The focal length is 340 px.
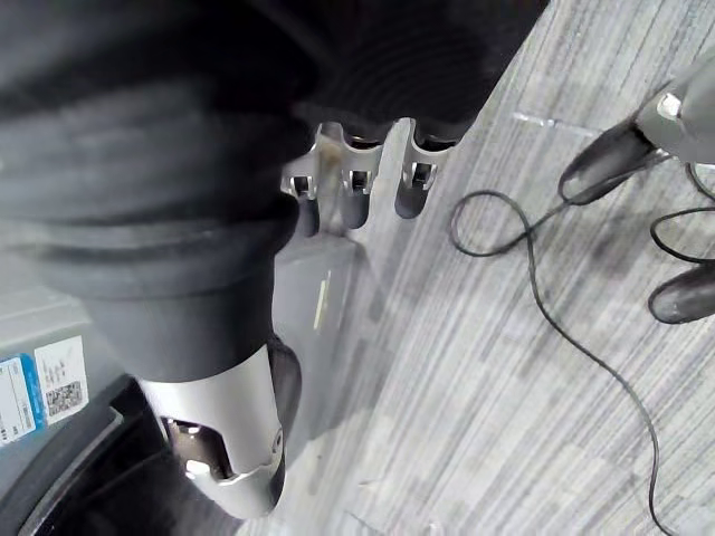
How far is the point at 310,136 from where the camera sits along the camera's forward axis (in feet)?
0.20

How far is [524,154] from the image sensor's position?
53.5 cm

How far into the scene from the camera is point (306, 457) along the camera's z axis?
90.4 centimetres

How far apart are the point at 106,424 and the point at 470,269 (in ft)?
1.82

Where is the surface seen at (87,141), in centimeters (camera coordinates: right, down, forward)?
(-2.9, -1.6, 3.8)

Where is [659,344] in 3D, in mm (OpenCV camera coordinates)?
(484, 100, 519)

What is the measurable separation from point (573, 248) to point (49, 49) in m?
0.64

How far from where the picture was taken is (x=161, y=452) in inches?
12.31

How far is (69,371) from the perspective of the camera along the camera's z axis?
22.8 cm

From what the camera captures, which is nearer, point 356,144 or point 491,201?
point 356,144

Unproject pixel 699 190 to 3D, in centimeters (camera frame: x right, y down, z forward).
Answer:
(48.6, -12.5, 45.7)

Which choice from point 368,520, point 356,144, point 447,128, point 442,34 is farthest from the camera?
point 368,520

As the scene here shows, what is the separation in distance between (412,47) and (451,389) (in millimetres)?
698

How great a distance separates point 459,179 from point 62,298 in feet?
1.83

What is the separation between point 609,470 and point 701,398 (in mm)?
192

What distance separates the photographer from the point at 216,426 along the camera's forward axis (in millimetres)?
64

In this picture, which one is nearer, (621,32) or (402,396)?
(621,32)

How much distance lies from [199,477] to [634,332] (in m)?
0.67

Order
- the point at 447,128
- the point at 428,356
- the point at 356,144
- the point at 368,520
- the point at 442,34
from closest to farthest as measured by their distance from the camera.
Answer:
the point at 442,34 → the point at 447,128 → the point at 356,144 → the point at 428,356 → the point at 368,520

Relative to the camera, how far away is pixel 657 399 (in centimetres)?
53.5

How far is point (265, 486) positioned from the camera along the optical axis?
0.257ft

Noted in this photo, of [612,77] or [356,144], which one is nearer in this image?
[356,144]

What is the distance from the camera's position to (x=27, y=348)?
0.22m
